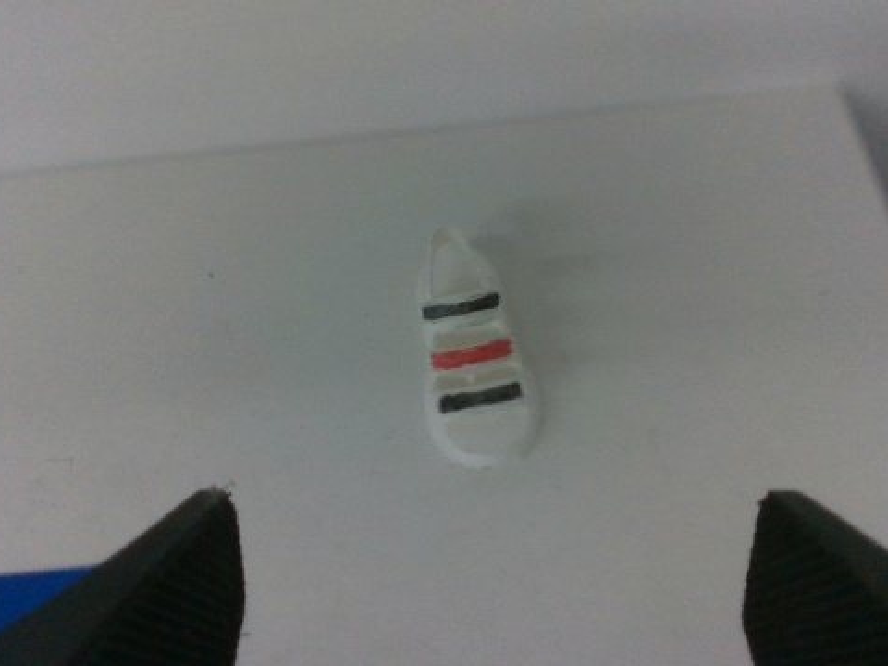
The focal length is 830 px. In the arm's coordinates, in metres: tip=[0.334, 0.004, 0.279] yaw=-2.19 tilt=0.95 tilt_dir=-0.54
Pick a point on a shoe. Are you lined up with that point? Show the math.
Shoe: pixel (476, 352)
Going straight down, the gripper lands: below the picture
Gap right in the picture ≈ -0.017 m
Gap up in the picture ≈ 0.195 m
Picture right, in the arm's axes = (cos(yaw), sin(yaw)) = (cos(-2.19), sin(-2.19)) = (-0.580, -0.814)
Picture up, in the arm's axes = (-sin(yaw), cos(yaw)) = (0.814, -0.580)
Move = gap right * picture right + gap up * picture up = -0.017 * (-0.580, -0.814) + 0.195 * (0.814, -0.580) = (0.169, -0.099) m
New position = tip + move = (0.334, 0.004) + (0.169, -0.099) = (0.503, -0.095) m
Length of the move = sqrt(0.169^2 + (-0.099)^2) = 0.196 m
Lined up (within 0.02 m)? 0.196 >= 0.02, so no
